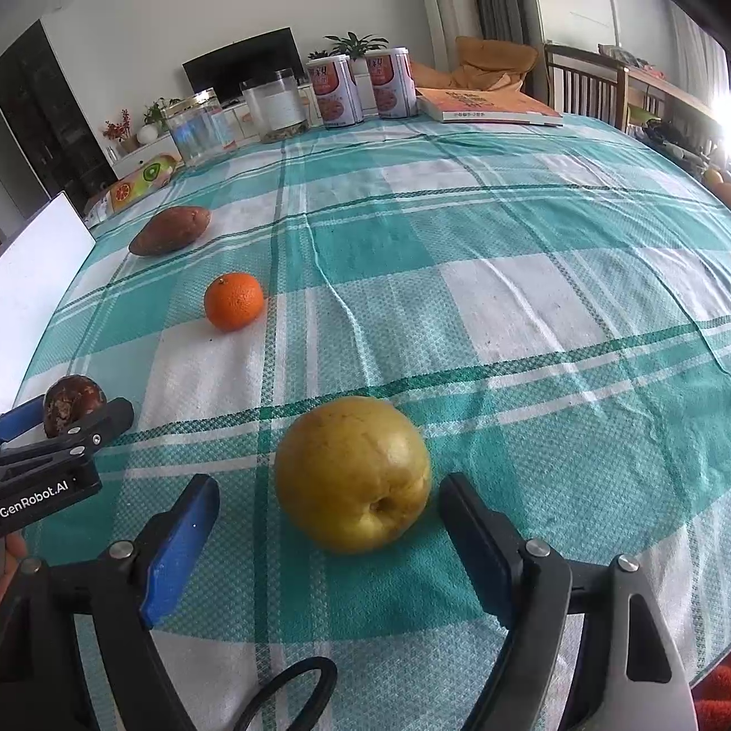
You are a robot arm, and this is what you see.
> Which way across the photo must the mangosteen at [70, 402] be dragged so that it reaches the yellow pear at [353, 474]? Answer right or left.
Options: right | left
right
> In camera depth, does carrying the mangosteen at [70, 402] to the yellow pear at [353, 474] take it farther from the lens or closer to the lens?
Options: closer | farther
closer
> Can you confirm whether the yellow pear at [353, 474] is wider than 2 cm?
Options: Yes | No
Yes
